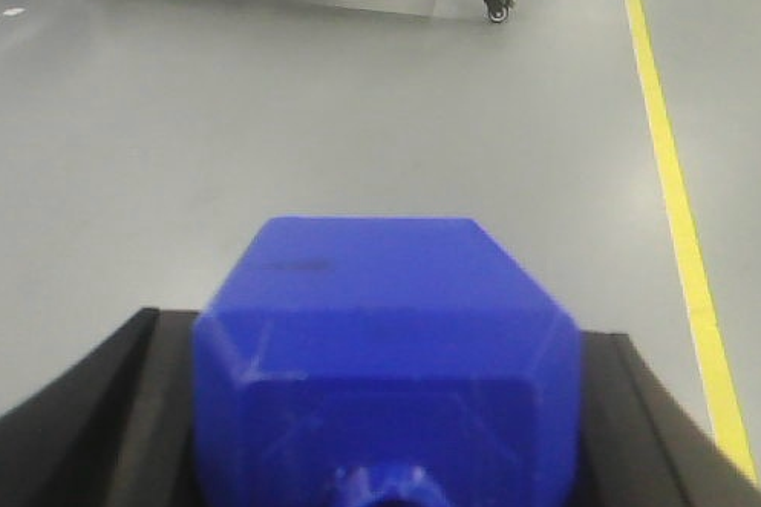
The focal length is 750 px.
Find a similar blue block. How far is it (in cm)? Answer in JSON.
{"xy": [386, 376], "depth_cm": 7.7}
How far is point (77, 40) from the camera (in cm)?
233.8
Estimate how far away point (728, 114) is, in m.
2.04
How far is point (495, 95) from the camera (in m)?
2.11
